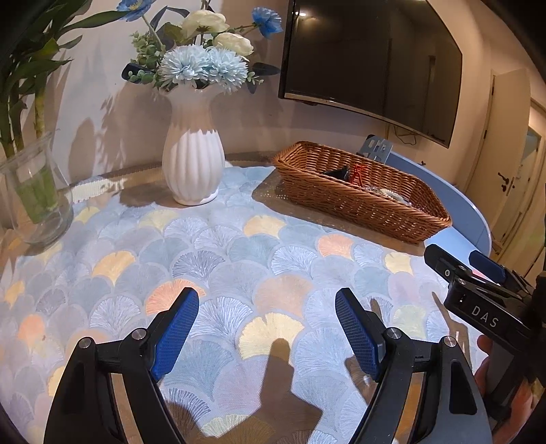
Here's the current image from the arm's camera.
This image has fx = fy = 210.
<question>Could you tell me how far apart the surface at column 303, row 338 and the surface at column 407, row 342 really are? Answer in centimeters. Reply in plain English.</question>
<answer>The estimated distance from the surface at column 407, row 342 to the surface at column 303, row 338 is 11.0 cm.</answer>
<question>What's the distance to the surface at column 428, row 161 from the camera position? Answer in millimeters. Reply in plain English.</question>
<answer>From the lens, the surface at column 428, row 161 is about 841 mm away.</answer>
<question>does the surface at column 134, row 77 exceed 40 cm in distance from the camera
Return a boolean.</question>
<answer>false</answer>
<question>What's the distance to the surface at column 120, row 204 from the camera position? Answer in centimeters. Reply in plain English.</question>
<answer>The camera sees the surface at column 120, row 204 at a depth of 27.8 cm.</answer>
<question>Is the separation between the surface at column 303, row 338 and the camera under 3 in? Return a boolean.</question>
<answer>false</answer>
